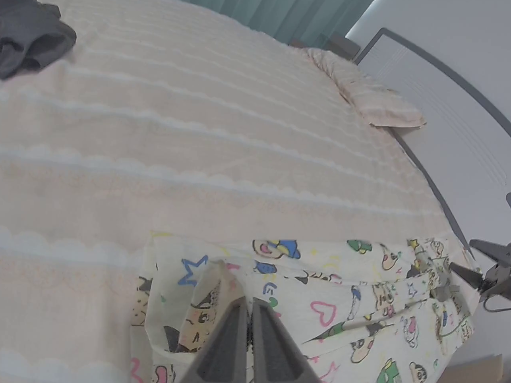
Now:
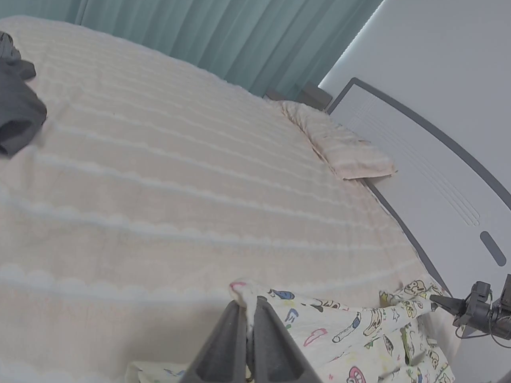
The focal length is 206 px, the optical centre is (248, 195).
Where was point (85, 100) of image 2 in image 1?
[111, 32]
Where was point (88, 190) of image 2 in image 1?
[119, 92]
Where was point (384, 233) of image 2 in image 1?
[410, 179]
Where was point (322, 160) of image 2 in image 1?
[349, 104]
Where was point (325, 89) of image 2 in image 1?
[353, 39]
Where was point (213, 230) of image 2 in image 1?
[241, 134]
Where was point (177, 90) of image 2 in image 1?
[201, 29]
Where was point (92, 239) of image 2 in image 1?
[122, 127]
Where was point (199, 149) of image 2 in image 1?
[225, 73]
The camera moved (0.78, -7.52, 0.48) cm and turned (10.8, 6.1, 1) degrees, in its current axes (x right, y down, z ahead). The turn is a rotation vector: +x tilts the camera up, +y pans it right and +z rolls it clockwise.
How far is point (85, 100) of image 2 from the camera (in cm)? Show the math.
In image 1: (111, 32)
Lens distortion: too large to triangulate
Depth by eye: about 30.5 cm
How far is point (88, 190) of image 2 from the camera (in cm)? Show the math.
In image 1: (119, 92)
Lens distortion: too large to triangulate
Depth by eye: about 20.1 cm
